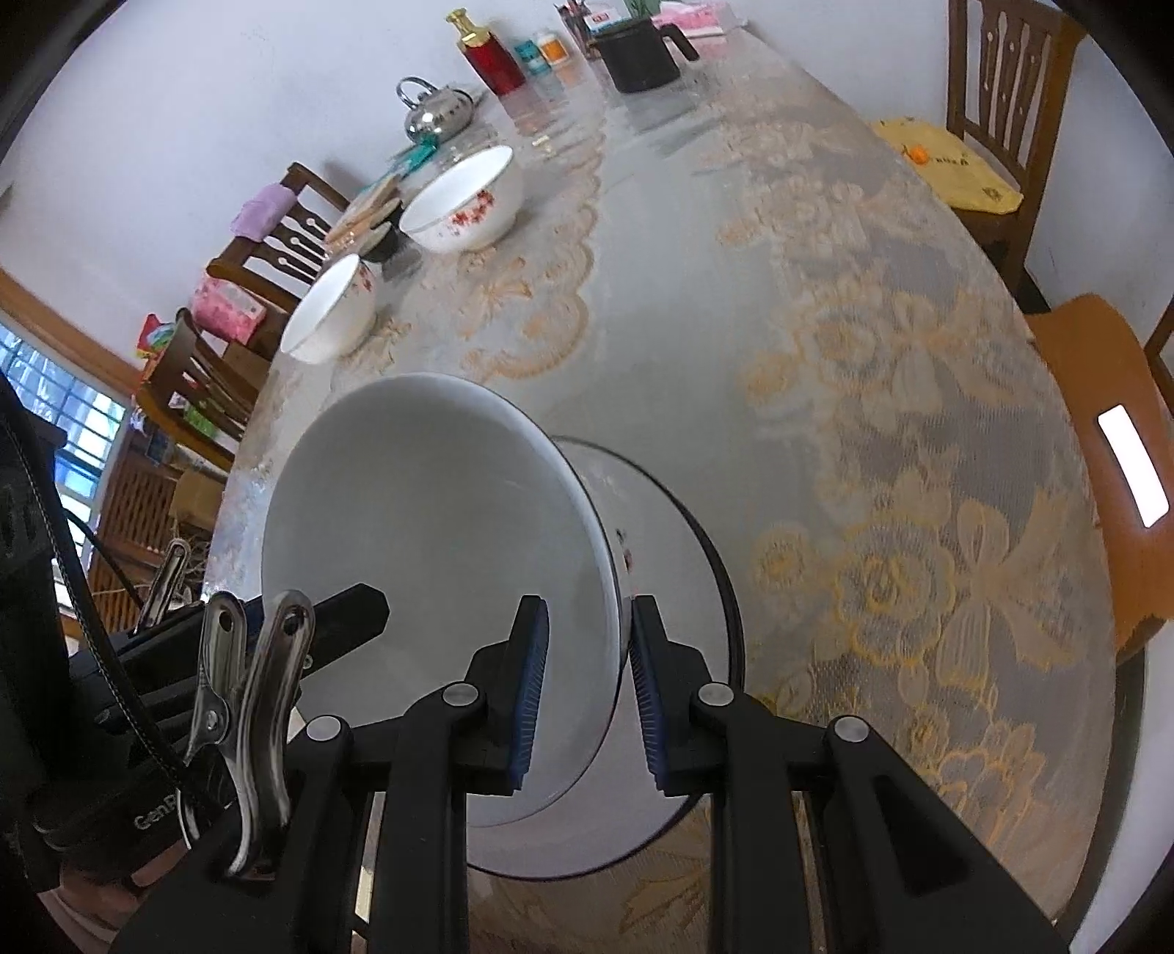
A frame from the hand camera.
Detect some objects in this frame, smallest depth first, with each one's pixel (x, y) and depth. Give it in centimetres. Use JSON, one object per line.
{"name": "white plate", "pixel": [616, 807], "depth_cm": 11.9}
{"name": "purple cloth", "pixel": [257, 218], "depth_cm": 74.8}
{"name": "wooden chair", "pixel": [299, 254], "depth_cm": 89.0}

